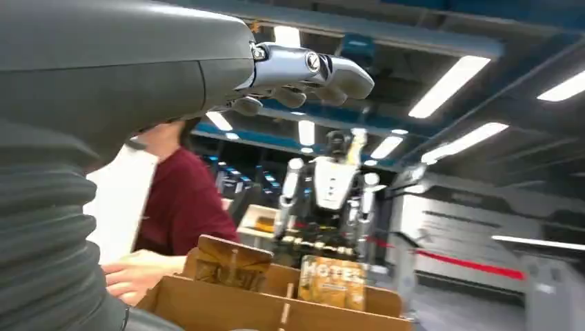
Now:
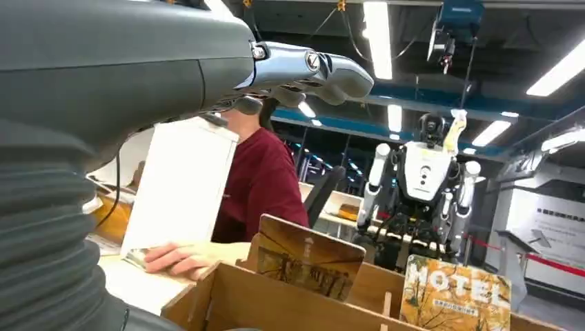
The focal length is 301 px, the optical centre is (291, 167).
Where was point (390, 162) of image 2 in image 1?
[303, 176]
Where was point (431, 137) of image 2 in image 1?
[336, 152]
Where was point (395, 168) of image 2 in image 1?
[307, 181]
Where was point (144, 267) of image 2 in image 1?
hidden
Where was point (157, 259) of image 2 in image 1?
hidden
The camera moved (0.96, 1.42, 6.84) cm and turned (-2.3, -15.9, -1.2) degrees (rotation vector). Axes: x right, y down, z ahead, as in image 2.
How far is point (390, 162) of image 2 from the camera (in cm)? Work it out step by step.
Same point in image 1: (303, 176)
Lens distortion: small
Corrected for the turn = (303, 176) rotated by (2.3, 15.9, 1.2) degrees = (390, 165)
Parallax in y = 165 − 162 = 3 px, too small to triangulate
Depth by eye ≈ 195.1 cm
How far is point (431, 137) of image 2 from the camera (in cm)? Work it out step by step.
Same point in image 1: (336, 152)
Lens distortion: small
Corrected for the turn = (336, 152) rotated by (2.3, 15.9, 1.2) degrees = (428, 140)
Parallax in x = 428 − 431 = -3 px, too small to triangulate
Depth by eye ≈ 205.9 cm
